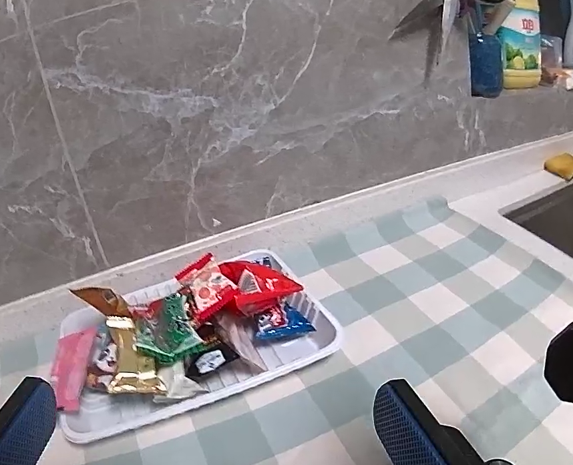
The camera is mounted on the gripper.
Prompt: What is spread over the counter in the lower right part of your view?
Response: A checked cloth

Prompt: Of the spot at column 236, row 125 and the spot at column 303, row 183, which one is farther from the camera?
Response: The spot at column 303, row 183.

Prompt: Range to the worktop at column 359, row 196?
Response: 0.588 metres.

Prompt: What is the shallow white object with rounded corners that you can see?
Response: A tray of wrapped snacks

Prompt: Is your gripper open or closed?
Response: My gripper is open.

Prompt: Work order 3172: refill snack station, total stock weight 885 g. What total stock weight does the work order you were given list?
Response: 885 g

